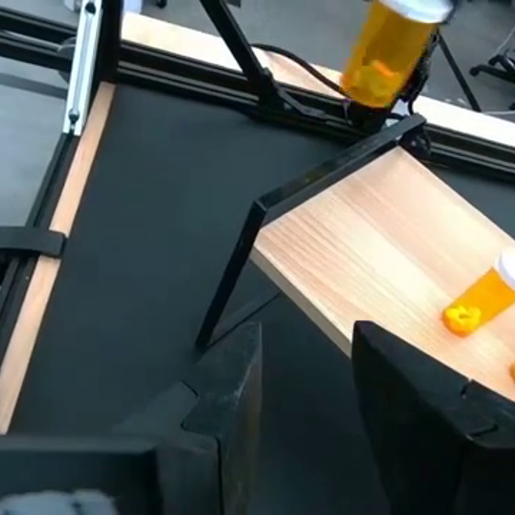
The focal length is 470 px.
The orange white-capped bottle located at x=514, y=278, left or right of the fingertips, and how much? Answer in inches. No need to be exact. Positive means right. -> 5
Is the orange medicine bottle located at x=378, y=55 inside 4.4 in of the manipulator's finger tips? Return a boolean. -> False
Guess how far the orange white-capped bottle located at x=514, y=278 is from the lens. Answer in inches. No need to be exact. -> 10
